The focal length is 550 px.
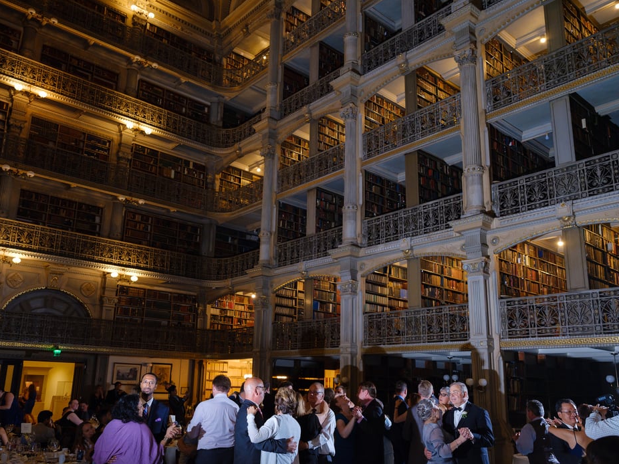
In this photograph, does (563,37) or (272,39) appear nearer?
(563,37)

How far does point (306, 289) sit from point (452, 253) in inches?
185

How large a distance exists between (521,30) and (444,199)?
13.1ft

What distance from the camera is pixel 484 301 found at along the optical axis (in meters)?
9.63

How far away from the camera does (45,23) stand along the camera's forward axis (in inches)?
582

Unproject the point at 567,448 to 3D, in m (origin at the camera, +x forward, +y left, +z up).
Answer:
(4.38, -2.08, -1.74)

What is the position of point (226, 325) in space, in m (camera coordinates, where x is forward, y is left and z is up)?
(17.31, 2.59, -2.95)

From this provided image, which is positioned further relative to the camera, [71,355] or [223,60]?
[223,60]

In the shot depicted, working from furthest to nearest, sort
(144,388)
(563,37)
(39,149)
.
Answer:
(39,149) → (563,37) → (144,388)

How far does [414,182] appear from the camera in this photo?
11.9 metres

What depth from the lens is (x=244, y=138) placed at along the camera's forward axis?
17.3 meters

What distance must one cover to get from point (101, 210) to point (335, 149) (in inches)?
278

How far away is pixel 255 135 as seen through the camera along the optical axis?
16.4m

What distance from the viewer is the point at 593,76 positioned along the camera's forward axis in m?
8.99

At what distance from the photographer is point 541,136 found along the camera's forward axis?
37.5ft

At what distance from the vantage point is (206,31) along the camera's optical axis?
18895 millimetres

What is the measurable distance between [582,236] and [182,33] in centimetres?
1436

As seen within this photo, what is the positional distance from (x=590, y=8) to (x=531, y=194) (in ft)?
13.8

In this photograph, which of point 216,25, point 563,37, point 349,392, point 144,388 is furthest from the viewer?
point 216,25

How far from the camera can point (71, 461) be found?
557 cm

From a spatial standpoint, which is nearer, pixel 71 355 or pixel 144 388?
pixel 144 388

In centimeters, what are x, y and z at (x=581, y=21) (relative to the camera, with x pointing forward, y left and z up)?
(1064, -532, 411)

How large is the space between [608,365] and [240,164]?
12.3 metres
